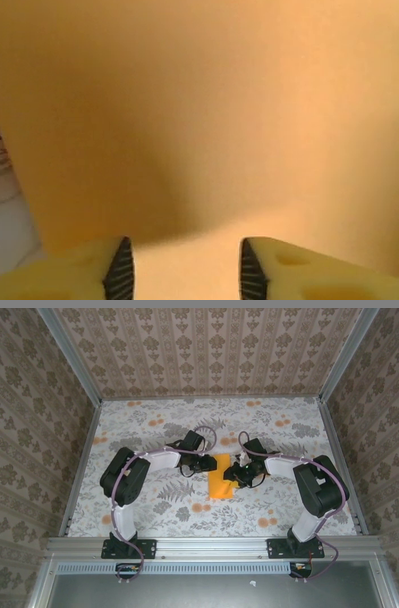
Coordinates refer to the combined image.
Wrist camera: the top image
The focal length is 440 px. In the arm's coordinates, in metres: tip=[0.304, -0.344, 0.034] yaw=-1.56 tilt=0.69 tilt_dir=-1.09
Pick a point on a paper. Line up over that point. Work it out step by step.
Paper: at (196, 49)
Spot straight below the gripper: (151, 232)
Error right in the picture ≈ 0.011 m
Error up in the picture ≈ 0.043 m
Picture right, in the arm's axes = (cos(yaw), sin(yaw)) = (cos(-1.56), sin(-1.56)) = (0.011, -1.000)
Picture up, in the arm's axes = (-sin(yaw), cos(yaw)) = (1.000, 0.011)
Move = error right · picture right + error up · picture up = 0.011 · (0.011, -1.000) + 0.043 · (1.000, 0.011) = (0.043, -0.011) m
New position = tip + move = (0.304, -0.344) + (0.043, -0.011) = (0.347, -0.355) m
Length of the move = √(0.043² + (-0.011)²) = 0.044 m
Lined up before the move (within 0.02 m)? 0.044 ≥ 0.02, so no
